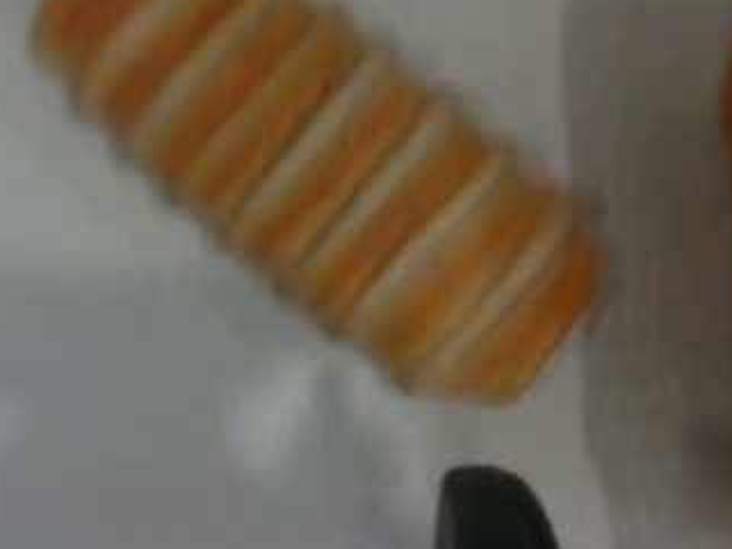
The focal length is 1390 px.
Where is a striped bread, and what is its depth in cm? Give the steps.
Location: (340, 174)
Endpoints: (236, 249), (396, 54)
Size in pixels = √((396 − 236)² + (249 − 54)²) = 252 px
Real size ≈ 5.4 cm
Depth = focal length × real size / size in pixels = 1390 × 5.4 / 252 = 29.8 cm
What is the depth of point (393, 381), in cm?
32.4
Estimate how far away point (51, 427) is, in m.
0.314
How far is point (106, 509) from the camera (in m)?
0.312
